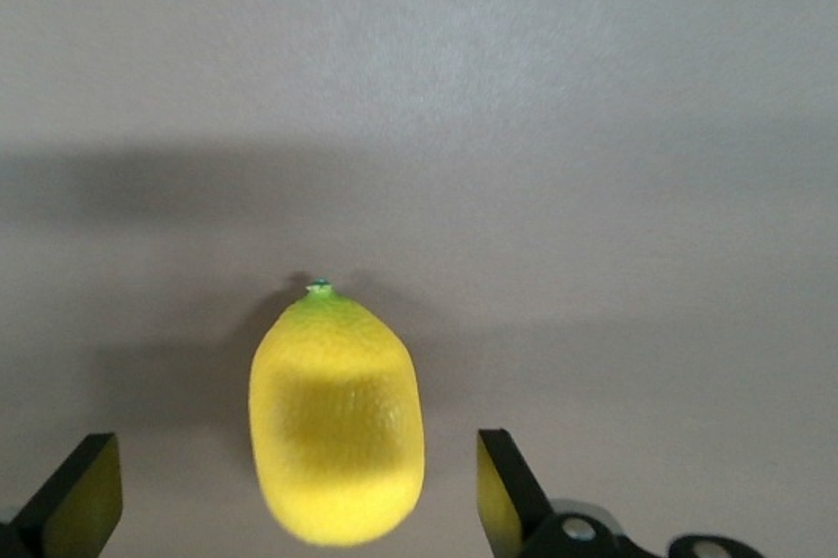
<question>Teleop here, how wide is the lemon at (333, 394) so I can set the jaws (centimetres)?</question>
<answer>5.2</answer>
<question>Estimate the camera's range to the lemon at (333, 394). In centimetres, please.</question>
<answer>17.3</answer>
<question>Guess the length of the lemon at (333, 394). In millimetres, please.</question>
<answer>75</answer>
